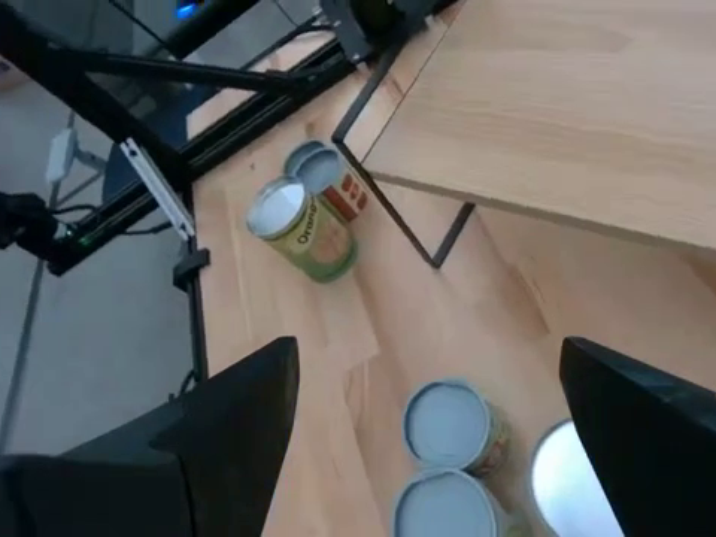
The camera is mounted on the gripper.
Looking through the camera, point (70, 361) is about 216 cm away.
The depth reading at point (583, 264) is 38 cm.
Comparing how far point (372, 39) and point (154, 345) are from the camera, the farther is point (154, 345).
